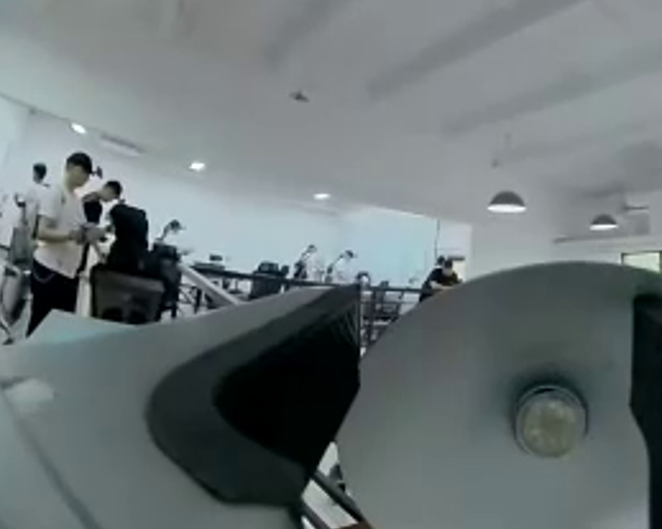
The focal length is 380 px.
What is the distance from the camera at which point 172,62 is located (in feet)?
15.43

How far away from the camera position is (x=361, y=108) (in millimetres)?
5471

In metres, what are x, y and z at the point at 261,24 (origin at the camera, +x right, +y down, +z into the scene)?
(-0.976, -2.604, 4.081)

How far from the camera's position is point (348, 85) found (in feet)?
16.89

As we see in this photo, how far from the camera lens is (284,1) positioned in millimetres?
3583

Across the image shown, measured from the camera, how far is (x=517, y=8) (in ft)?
9.25

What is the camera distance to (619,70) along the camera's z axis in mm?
3117

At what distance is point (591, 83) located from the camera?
3.46m

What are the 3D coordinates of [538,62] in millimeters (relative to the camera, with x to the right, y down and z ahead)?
(2252, -2216, 3524)

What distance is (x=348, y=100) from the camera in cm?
535.5

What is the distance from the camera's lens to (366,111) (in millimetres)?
5496
